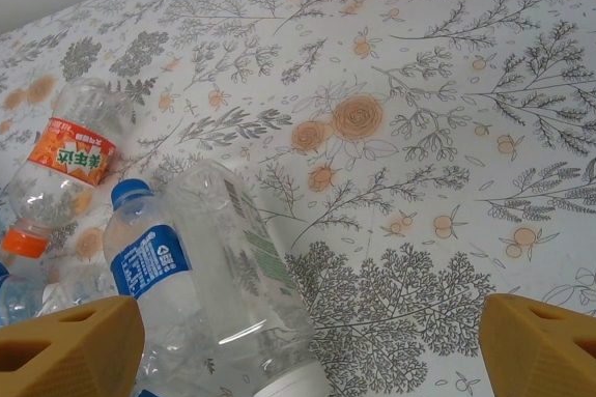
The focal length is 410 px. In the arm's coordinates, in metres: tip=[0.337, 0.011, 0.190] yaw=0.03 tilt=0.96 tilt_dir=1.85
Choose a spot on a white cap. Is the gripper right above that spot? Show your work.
White cap: pixel (304, 386)
Spot straight below the gripper: (411, 347)
Offset right in the image ≈ -0.052 m
Offset up in the image ≈ -0.018 m
Image right, in the arm's axes = (cos(yaw), sin(yaw)) = (cos(0.03), sin(0.03)) = (1.000, 0.030)
Image up, in the arm's axes = (-sin(yaw), cos(yaw)) = (-0.030, 1.000)
Move = offset right · image right + offset up · image up = -0.052 · (1.000, 0.030) + (-0.018) · (-0.030, 1.000) = (-0.051, -0.020) m
New position = tip + move = (0.337, 0.011) + (-0.051, -0.020) = (0.286, -0.009) m
Length of the move = √((-0.051)² + (-0.020)²) = 0.055 m
Lined up (within 0.02 m)? 0.055 ≥ 0.02, so no
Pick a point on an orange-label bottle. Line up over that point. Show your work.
Orange-label bottle: pixel (69, 147)
Spot straight below the gripper: (411, 347)
Offset right in the image ≈ -0.253 m
Offset up in the image ≈ 0.154 m
Image right, in the arm's axes = (cos(yaw), sin(yaw)) = (cos(0.03), sin(0.03)) = (1.000, 0.030)
Image up, in the arm's axes = (-sin(yaw), cos(yaw)) = (-0.030, 1.000)
Move = offset right · image right + offset up · image up = -0.253 · (1.000, 0.030) + 0.154 · (-0.030, 1.000) = (-0.258, 0.146) m
New position = tip + move = (0.337, 0.011) + (-0.258, 0.146) = (0.079, 0.157) m
Length of the move = √((-0.258)² + 0.146²) = 0.296 m
Lined up already (within 0.02 m)? 0.296 ≥ 0.02, so no
